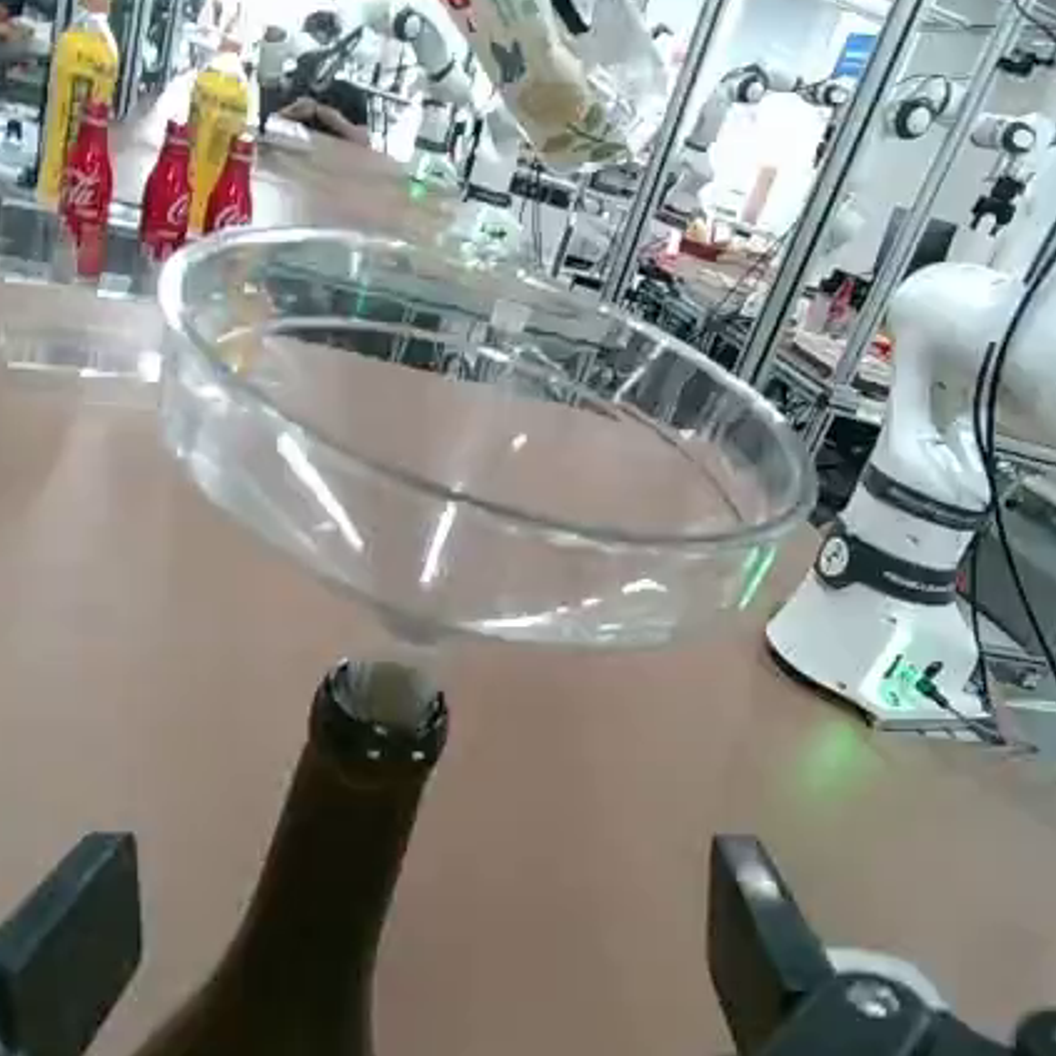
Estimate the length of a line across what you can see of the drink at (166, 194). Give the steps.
Physical span: about 16.4 cm
Endpoints: (160, 259), (174, 122)
Span in pixels = sqrt((174 - 160)^2 + (259 - 122)^2) = 138 px
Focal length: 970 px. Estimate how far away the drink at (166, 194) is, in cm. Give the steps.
Depth = focal length * physical span / span in pixels = 970 * 16.4 / 138 = 115.3 cm
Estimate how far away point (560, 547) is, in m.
0.147
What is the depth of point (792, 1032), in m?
0.091
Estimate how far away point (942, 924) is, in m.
0.661
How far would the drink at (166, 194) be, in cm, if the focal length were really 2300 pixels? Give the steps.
Depth = focal length * physical span / span in pixels = 2300 * 16.4 / 138 = 273.3 cm
